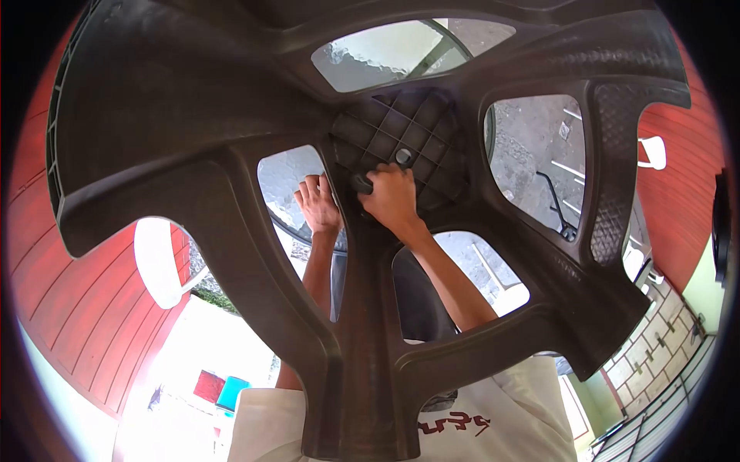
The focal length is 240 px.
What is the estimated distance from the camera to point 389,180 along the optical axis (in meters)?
0.384

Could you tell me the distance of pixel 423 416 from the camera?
0.224 m

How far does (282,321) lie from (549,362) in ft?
1.300

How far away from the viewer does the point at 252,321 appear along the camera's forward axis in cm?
15.3

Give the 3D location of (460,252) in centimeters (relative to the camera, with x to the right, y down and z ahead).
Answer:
(58.5, 15.6, 146.8)

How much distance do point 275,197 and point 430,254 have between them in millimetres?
350

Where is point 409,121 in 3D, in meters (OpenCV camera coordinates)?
(0.077, -0.218, 0.440)

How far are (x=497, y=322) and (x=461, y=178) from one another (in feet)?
1.083

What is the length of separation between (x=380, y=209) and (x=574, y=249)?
31.3 centimetres

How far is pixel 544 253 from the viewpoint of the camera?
0.284 m

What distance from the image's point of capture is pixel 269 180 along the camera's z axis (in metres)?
0.480

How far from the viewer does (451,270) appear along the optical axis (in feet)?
1.213

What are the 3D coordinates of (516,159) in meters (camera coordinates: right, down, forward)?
(0.897, -0.431, 1.214)

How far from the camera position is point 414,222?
15.22 inches

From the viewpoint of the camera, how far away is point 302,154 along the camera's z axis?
45.7cm

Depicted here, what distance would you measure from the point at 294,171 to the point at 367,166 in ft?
0.508

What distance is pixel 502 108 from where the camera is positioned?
3.526 ft
